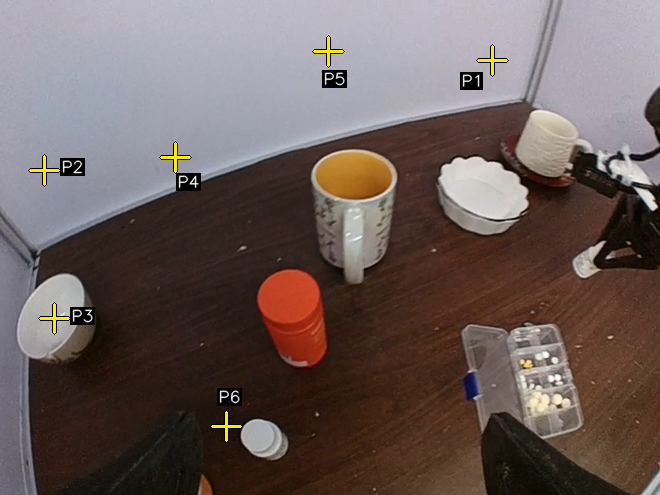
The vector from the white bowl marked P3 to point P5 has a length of 22.3 in.
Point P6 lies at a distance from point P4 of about 16.8 in.
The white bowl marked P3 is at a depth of 13.4 in.
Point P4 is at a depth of 20.3 in.
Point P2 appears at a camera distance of 16.0 in.
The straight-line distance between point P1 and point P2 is 35.4 in.
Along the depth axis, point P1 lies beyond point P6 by 13.0 in.
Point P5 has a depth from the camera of 19.7 in.
